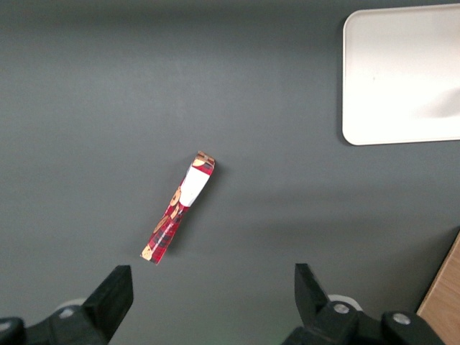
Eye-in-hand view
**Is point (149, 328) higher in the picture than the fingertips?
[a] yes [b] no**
[b]

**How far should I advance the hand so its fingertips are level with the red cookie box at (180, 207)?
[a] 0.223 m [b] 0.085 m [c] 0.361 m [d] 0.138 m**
[c]

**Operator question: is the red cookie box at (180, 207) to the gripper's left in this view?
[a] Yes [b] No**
[a]

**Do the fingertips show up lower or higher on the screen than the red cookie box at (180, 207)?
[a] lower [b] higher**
[a]

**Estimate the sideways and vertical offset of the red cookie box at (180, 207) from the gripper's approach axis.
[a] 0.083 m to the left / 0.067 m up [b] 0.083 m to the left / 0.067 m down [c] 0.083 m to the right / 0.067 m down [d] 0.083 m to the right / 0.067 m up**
[b]

